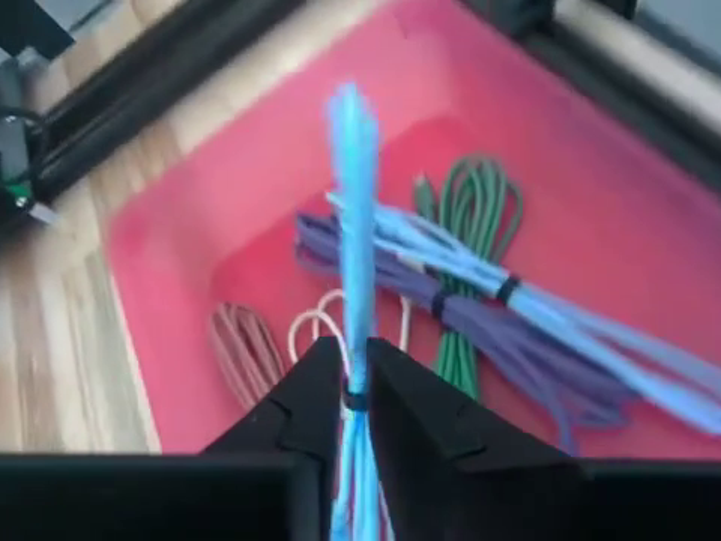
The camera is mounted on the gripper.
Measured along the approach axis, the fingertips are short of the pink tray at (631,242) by 0.086 m.
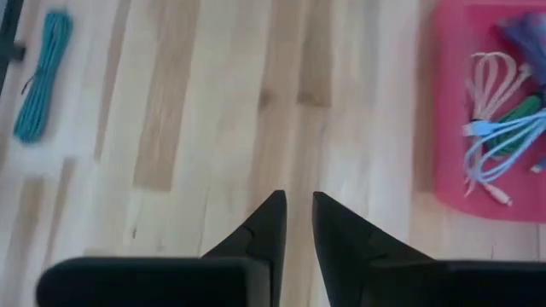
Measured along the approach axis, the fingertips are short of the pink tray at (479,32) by 0.248 m.
